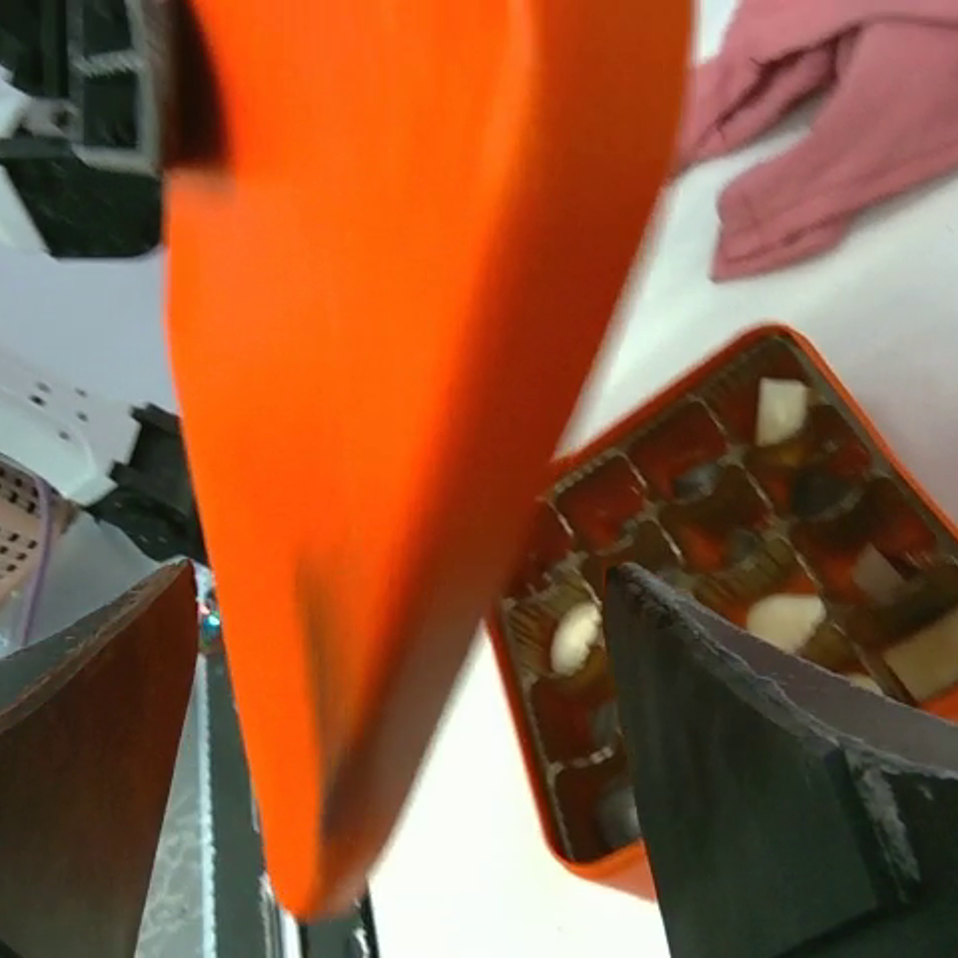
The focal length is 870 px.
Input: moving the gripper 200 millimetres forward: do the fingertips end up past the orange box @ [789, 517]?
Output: yes
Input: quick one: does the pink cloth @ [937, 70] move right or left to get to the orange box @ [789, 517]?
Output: left
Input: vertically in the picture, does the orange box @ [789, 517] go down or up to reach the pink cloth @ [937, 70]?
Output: up
